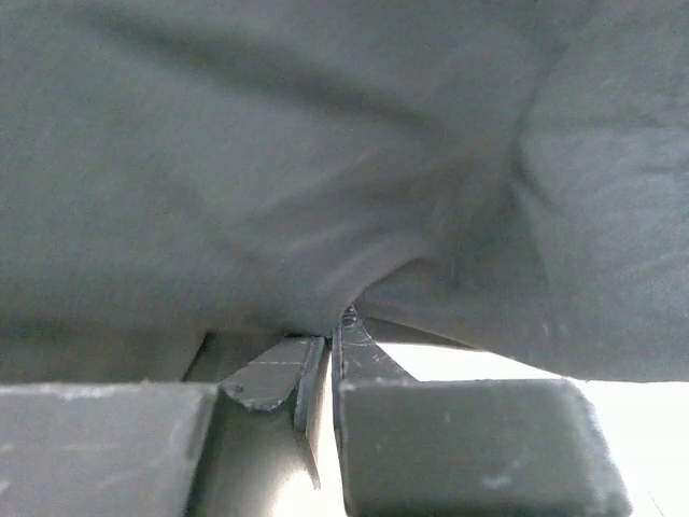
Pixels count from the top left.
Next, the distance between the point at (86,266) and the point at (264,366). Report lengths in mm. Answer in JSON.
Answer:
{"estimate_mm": 65}
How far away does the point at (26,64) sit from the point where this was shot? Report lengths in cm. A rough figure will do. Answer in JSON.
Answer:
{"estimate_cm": 10}
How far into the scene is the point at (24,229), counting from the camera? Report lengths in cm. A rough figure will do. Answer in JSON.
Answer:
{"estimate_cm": 11}
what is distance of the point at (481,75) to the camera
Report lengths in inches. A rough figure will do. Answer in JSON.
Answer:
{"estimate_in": 6}
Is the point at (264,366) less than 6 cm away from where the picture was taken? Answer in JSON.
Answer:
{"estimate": false}
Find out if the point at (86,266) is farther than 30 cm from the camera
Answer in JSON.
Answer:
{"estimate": false}
